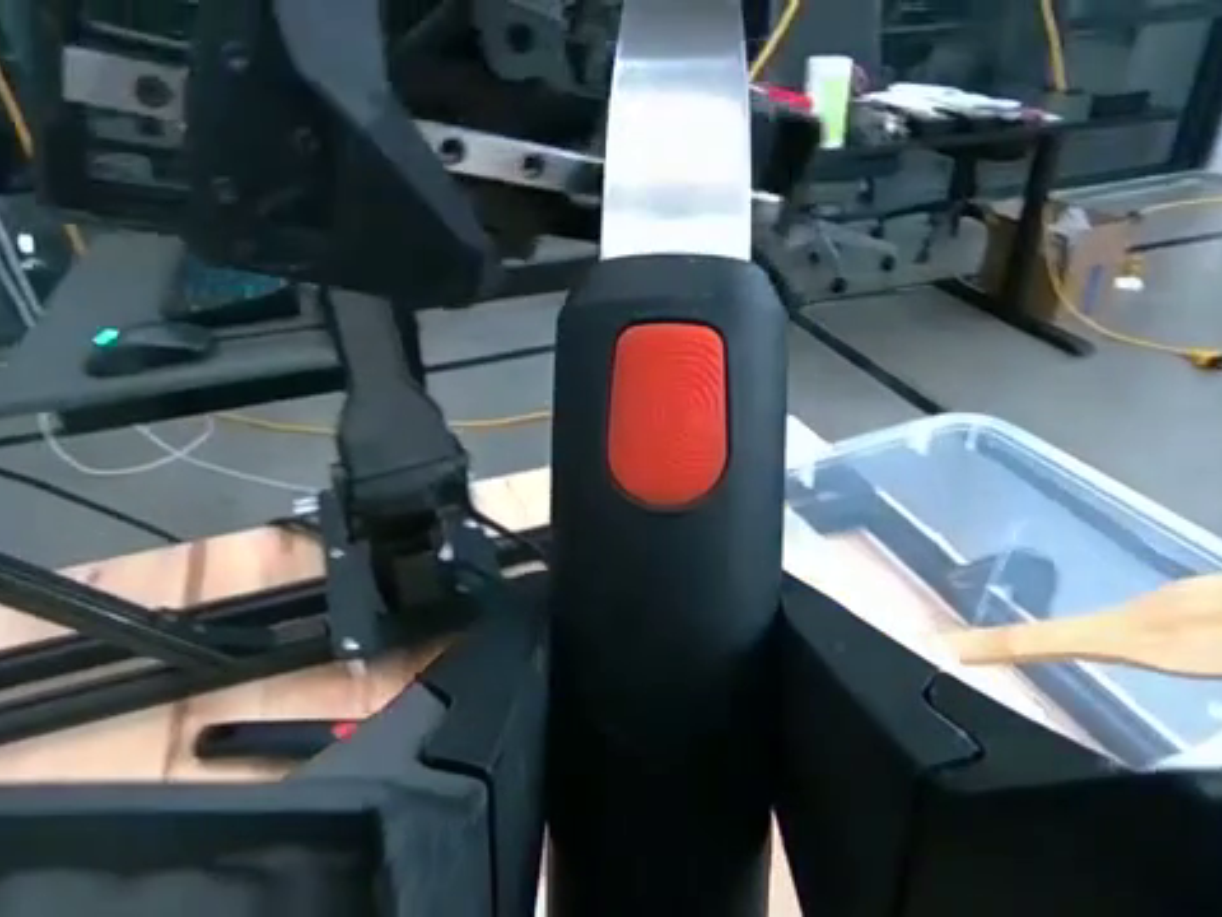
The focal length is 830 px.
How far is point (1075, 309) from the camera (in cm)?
306.7
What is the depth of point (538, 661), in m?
0.08
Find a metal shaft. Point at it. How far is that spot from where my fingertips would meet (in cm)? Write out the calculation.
Where the fingertips would meet: at (660, 599), depth ≈ 10.9 cm
Metal shaft: at (673, 115), depth ≈ 10.5 cm
Ahead = object depth - fingertip depth = 10.5 - 10.9 = -0.4 cm
Right of the fingertips ≈ 0.1 cm
Down from the fingertips ≈ -6.2 cm
Total distance = √(ahead² + right² + down²) = √((-0.4)² + 0.1² + (-6.2)²) = 6.2 cm
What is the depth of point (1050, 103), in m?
2.62
